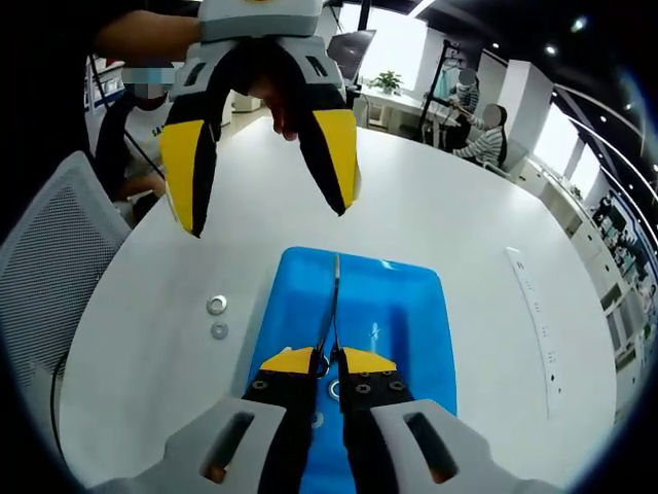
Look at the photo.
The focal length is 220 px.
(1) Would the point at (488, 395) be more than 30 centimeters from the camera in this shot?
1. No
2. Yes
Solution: 1
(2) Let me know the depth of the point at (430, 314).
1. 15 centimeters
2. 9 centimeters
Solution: 1
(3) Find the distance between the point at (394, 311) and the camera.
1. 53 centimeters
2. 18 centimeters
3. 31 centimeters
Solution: 2
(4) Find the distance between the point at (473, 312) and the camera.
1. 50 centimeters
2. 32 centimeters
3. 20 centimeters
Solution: 3
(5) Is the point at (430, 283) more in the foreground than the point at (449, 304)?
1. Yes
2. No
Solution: 1
